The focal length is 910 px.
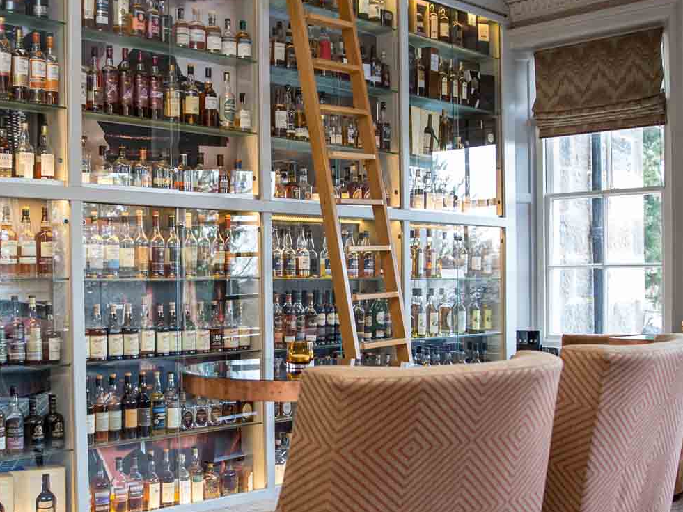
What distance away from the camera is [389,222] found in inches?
205

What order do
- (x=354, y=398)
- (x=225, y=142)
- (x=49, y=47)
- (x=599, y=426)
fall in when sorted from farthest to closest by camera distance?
1. (x=225, y=142)
2. (x=49, y=47)
3. (x=599, y=426)
4. (x=354, y=398)

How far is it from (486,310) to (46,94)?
361 centimetres

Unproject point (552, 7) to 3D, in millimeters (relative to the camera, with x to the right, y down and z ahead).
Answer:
(1445, -1726, 6607)

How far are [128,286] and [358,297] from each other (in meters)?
1.22

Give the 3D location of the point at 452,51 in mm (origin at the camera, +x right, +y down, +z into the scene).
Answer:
(743, -1399, 6426)

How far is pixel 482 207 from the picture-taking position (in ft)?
21.4

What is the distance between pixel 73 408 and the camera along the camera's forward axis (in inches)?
159

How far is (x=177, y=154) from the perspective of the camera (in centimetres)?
464

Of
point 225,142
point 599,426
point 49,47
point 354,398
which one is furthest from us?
point 225,142

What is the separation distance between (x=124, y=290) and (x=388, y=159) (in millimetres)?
2164

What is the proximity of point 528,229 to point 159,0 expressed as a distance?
136 inches

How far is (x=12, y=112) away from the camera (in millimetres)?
4006

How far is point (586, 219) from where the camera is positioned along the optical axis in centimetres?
673

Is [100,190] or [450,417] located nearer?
[450,417]

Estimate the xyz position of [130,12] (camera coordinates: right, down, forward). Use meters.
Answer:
(-1.05, -1.21, 4.46)

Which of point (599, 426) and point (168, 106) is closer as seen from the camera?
point (599, 426)

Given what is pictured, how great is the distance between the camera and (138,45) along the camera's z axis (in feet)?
14.8

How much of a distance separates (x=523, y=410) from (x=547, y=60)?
5.05 m

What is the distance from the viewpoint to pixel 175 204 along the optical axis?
4530 millimetres

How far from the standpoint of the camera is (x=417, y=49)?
6088 mm

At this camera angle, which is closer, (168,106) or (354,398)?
(354,398)

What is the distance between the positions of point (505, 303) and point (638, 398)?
4.01 metres
